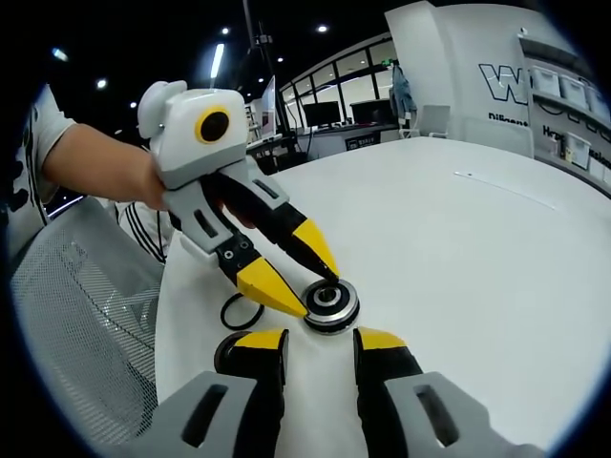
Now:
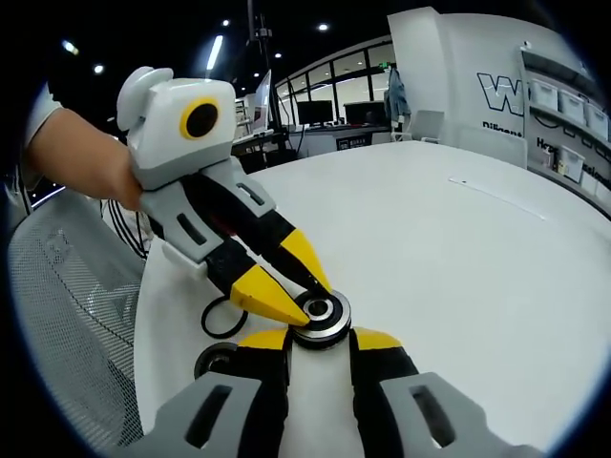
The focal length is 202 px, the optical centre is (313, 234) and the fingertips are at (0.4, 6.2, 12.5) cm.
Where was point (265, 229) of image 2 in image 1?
[280, 220]
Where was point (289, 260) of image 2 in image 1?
[301, 248]
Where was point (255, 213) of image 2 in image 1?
[270, 206]
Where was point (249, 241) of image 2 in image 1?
[266, 231]
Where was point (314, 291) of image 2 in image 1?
[325, 276]
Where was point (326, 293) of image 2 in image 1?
[335, 279]
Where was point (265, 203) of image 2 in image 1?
[279, 197]
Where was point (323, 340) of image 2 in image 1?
[332, 324]
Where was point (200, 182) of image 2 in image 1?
[217, 180]
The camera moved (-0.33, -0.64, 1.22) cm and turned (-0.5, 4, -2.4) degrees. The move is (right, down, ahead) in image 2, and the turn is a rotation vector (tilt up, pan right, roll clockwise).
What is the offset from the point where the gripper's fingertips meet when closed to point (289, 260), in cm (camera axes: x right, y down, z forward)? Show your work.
In image 1: (301, 248)
Lens distortion: too large to triangulate
Depth by eye: about 13.2 cm
Right of the camera = (x - centre x) * depth / focal length = (289 - 313) * 13.2 / 202 = -1.6 cm
Down from the camera = (y - centre y) * depth / focal length = (260 - 234) * 13.2 / 202 = 1.7 cm
Offset = (right, down, depth) - fingertips = (-1.6, 1.7, 13.2) - (0.4, 6.2, 12.5) = (-2.0, -4.5, 0.7) cm
Is that point where the fingertips would close? no
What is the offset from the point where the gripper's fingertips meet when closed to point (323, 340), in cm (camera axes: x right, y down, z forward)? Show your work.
In image 1: (332, 324)
Lens distortion: too large to triangulate
Depth by eye: about 11.1 cm
Right of the camera: about 0.6 cm
Down from the camera: about 6.4 cm
Offset = (right, down, depth) - fingertips = (0.6, 6.4, 11.1) - (0.4, 6.2, 12.5) = (0.2, 0.2, -1.4) cm
Is that point where the fingertips would close? yes
